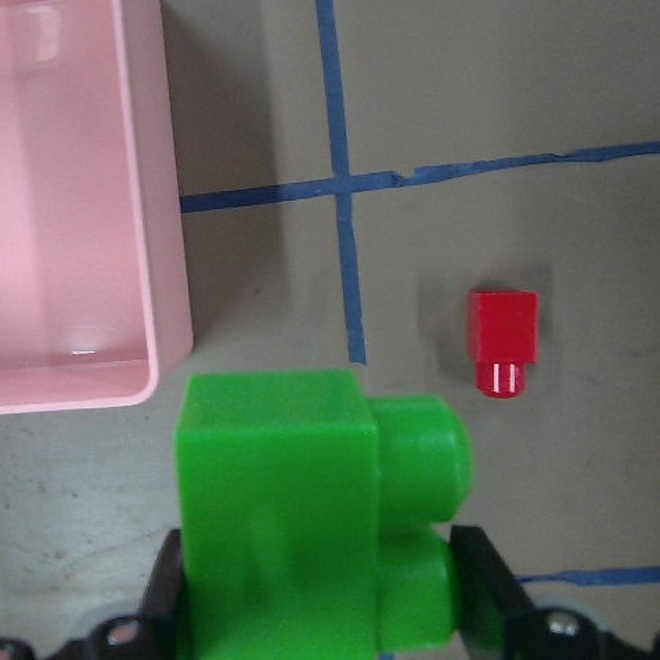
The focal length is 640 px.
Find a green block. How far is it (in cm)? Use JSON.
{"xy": [316, 486], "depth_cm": 11.8}
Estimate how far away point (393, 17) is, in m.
0.362
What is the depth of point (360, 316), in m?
0.376
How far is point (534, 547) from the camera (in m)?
0.373
